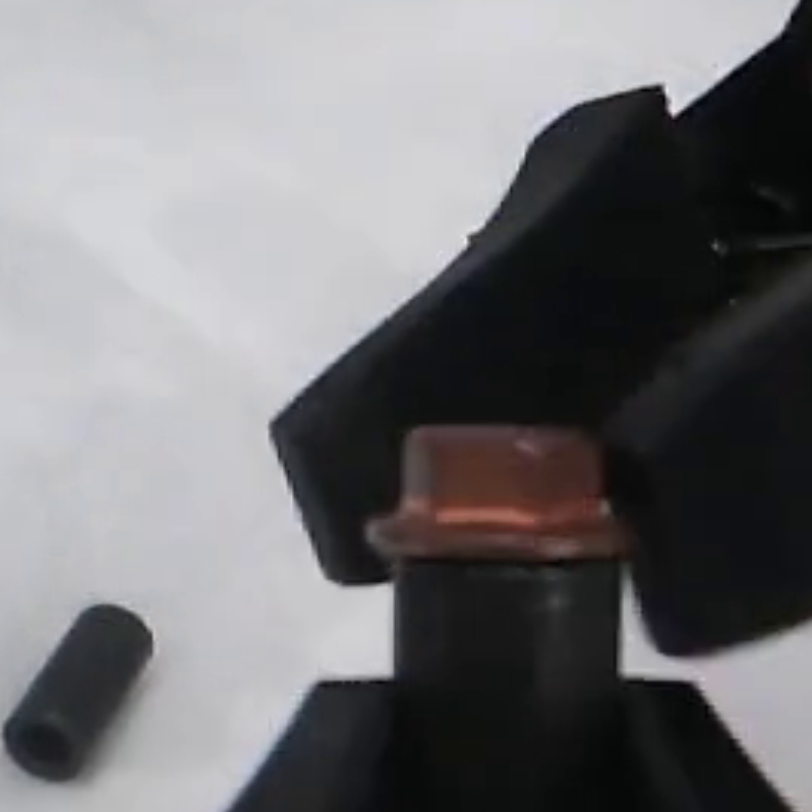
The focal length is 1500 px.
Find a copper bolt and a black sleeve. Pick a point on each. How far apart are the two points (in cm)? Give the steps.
Copper bolt: at (493, 496), depth ≈ 10.9 cm
Black sleeve: at (493, 755), depth ≈ 10.6 cm
Gap in the image plane ≈ 1.8 cm
Depth gap = 10.9 - 10.6 = 0.3 cm
Total distance = sqrt(gap in the image plane^2 + depth gap^2) = sqrt(1.8^2 + 0.3^2) = 1.8 cm
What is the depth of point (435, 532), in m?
0.109
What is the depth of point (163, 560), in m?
0.345
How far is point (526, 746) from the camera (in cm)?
10.6
